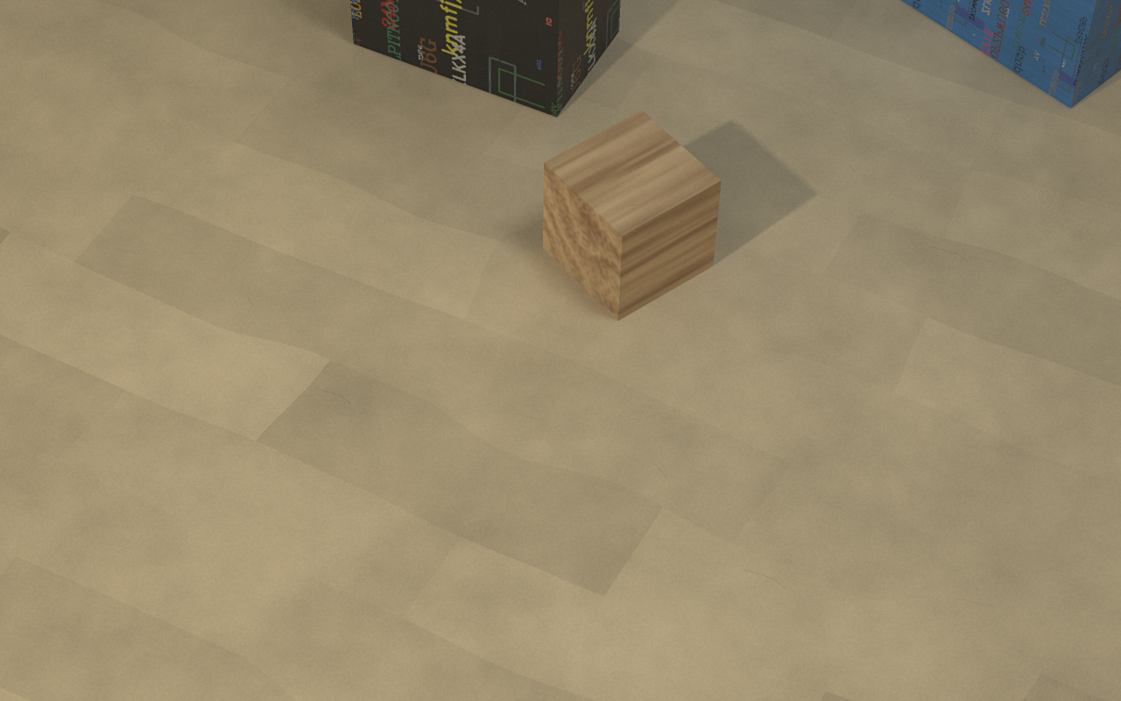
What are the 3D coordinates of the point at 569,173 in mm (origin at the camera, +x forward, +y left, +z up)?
(966, -4, 70)

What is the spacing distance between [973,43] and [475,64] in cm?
22.5

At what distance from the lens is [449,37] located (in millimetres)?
1054

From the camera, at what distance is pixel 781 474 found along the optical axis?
93.3 centimetres

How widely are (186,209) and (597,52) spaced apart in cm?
19.7

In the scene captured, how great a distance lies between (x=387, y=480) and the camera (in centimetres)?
92.9

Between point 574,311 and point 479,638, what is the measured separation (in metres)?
0.163

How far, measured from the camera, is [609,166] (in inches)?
38.17

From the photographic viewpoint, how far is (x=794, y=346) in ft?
3.200

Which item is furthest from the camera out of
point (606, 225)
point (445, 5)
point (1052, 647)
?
point (445, 5)

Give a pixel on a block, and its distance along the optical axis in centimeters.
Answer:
[630,214], 95.2 centimeters

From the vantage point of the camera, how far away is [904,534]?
915mm

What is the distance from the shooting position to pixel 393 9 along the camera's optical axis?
105.8 cm

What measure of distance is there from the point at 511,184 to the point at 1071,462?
0.865ft

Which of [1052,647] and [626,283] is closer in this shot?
[1052,647]

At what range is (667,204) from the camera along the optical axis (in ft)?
3.137

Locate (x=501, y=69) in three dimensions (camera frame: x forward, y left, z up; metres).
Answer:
(1.053, 0.026, 0.122)

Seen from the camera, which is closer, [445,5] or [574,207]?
[574,207]
